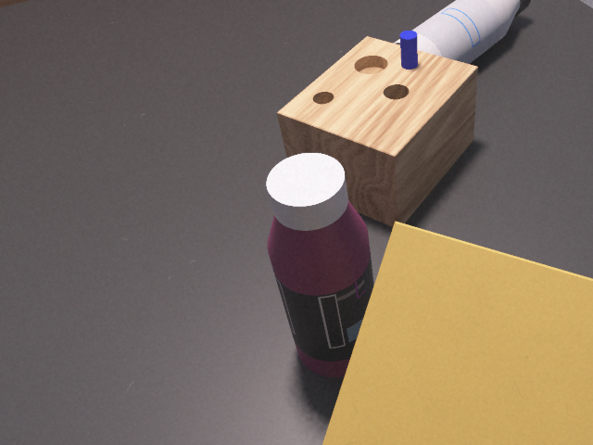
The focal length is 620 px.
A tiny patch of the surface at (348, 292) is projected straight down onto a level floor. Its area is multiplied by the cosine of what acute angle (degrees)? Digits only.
90
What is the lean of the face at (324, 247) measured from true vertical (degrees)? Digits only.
21
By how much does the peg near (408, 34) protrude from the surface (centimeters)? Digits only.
2.0
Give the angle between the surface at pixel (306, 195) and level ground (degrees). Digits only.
0
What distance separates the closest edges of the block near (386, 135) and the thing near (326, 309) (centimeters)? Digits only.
6.0
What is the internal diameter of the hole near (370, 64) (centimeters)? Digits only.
2.1
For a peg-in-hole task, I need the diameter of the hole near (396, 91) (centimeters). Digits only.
1.5
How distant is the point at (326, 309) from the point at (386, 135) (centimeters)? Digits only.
11.6
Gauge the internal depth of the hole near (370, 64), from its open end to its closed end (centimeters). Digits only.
0.9
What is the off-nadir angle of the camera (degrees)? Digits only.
45
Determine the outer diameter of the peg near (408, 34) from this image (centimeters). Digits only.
1.0
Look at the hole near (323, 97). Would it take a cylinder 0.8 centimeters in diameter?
Yes.
